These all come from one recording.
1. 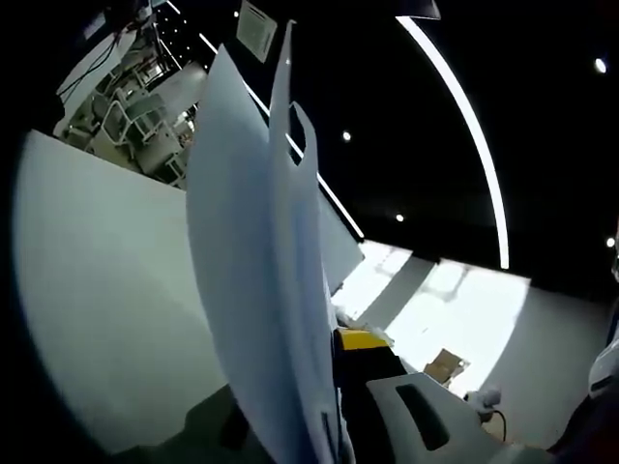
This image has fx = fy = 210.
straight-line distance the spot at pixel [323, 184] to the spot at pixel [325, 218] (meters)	3.19
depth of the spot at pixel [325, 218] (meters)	1.50
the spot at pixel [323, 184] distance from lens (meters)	4.53
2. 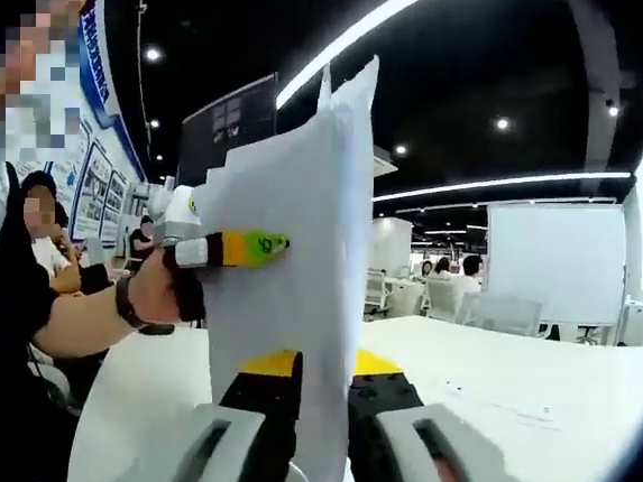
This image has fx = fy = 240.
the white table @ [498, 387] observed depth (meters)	0.31
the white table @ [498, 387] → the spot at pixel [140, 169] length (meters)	5.94
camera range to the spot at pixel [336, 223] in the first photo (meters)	1.56
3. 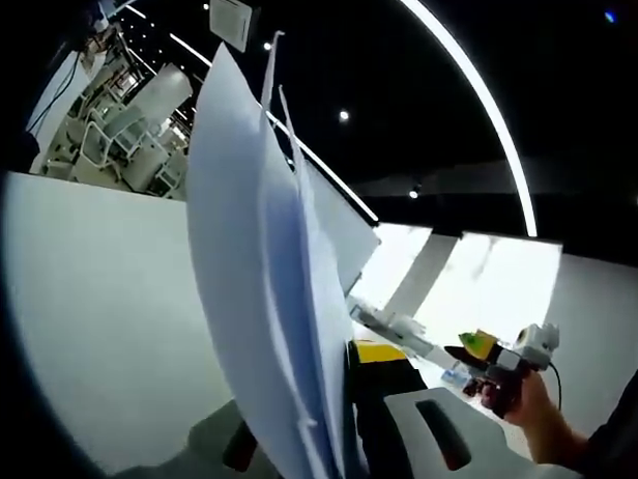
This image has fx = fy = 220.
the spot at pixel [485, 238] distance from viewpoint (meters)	2.62
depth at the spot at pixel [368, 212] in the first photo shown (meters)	4.39
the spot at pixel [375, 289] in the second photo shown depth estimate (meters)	3.51
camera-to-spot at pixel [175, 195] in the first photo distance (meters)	0.40
